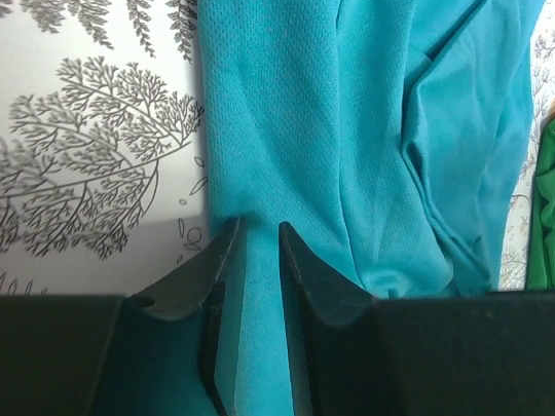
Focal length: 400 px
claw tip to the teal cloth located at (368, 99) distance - 75 millimeters
